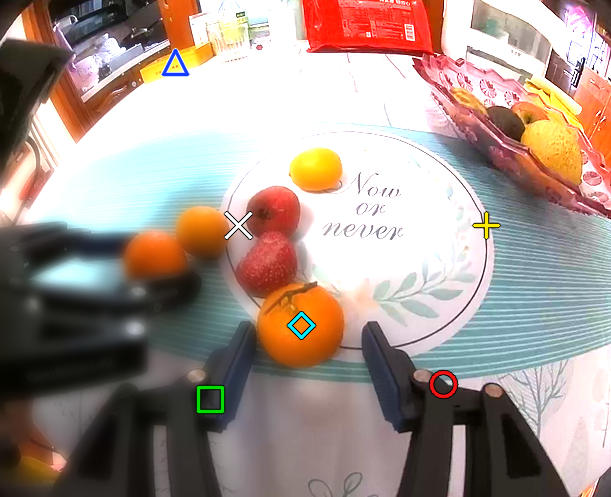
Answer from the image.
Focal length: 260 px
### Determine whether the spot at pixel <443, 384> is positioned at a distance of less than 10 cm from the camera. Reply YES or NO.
YES

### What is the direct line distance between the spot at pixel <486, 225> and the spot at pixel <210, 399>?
20.4 cm

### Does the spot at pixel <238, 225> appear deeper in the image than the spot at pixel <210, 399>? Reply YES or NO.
YES

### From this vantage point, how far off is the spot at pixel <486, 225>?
15.8 cm

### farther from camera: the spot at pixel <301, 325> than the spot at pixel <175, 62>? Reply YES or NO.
NO

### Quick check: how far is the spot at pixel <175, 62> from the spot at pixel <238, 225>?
59.3 cm

